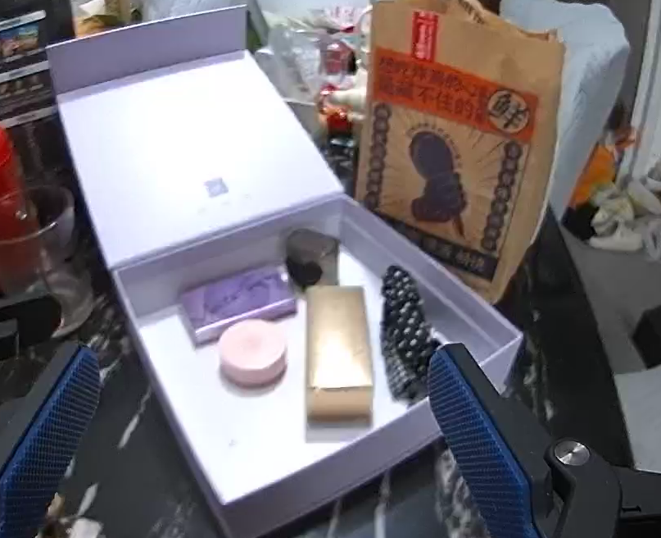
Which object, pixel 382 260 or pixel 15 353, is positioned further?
pixel 382 260

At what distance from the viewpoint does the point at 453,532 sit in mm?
277

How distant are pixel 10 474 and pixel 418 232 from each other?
398mm

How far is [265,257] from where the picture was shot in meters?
0.452

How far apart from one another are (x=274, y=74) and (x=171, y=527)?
49.8 cm

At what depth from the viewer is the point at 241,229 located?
0.421 meters

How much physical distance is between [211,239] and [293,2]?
830 millimetres

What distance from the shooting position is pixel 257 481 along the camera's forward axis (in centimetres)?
30.1

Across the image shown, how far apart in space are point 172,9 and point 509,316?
0.567 metres

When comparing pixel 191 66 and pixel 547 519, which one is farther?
pixel 191 66

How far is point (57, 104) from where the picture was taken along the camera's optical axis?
1.427 ft

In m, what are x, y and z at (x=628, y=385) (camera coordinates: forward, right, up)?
(0.679, 0.469, -0.193)

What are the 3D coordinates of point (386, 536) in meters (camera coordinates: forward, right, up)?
(0.276, 0.038, -0.163)

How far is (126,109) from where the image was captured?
1.479ft

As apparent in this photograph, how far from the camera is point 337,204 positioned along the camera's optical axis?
1.525ft

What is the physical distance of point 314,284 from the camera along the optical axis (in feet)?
1.416

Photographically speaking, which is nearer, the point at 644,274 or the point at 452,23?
the point at 452,23

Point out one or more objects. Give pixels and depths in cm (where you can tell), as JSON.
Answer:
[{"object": "gold rectangular case", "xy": [338, 355], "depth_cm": 33.6}, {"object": "empty drinking glass", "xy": [29, 248]}, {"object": "black beaded hair clip", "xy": [402, 339], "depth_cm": 35.3}, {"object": "round pink compact", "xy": [252, 353], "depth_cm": 35.9}, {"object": "printed paper bag", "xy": [455, 142], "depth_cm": 37.9}, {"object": "lilac gift box", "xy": [316, 486], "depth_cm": 27.2}]
